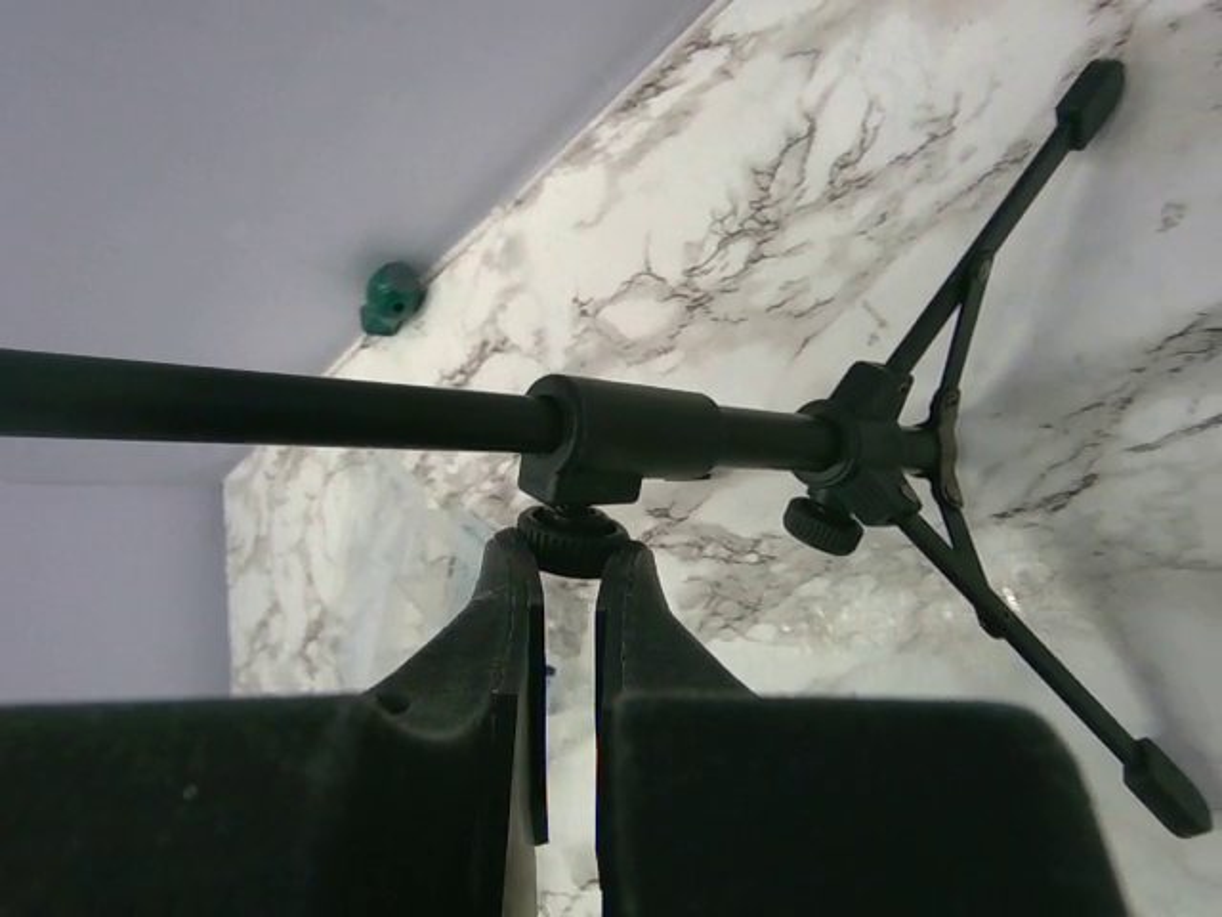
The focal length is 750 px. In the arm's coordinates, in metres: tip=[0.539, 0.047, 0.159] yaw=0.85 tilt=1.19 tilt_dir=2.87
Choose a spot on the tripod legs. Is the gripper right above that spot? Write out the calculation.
Tripod legs: pixel (1049, 663)
Spot straight below the gripper: (829, 555)
Offset right in the picture ≈ 0.043 m
Offset up in the picture ≈ -0.030 m
Picture right, in the arm's axes = (cos(yaw), sin(yaw)) = (cos(0.85), sin(0.85)) = (0.660, 0.751)
Picture up, in the arm's axes = (-sin(yaw), cos(yaw)) = (-0.751, 0.660)
Move = offset right × picture right + offset up × picture up = 0.043 × (0.660, 0.751) + (-0.030) × (-0.751, 0.660) = (0.051, 0.012) m
New position = tip + move = (0.539, 0.047) + (0.051, 0.012) = (0.590, 0.059) m
Distance to move = √(0.051² + 0.012²) = 0.052 m
Lined up (within 0.02 m)? 0.052 ≥ 0.02, so no
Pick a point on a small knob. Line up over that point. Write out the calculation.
Small knob: pixel (569, 537)
Spot straight below the gripper: (829, 555)
Offset right in the picture ≈ 0.011 m (measured in the arm's xy plane; from this camera angle, the point appears left of the landing spot)
Offset up in the picture ≈ 0.004 m
Picture right, in the arm's axes = (cos(yaw), sin(yaw)) = (cos(0.85), sin(0.85)) = (0.660, 0.751)
Picture up, in the arm's axes = (-sin(yaw), cos(yaw)) = (-0.751, 0.660)
Move = offset right × picture right + offset up × picture up = 0.011 × (0.660, 0.751) + 0.004 × (-0.751, 0.660) = (0.004, 0.011) m
New position = tip + move = (0.539, 0.047) + (0.004, 0.011) = (0.543, 0.058) m
Distance to move = √(0.004² + 0.011²) = 0.012 m
Lined up to begin with (within 0.02 m)? 0.012 < 0.02, so yes
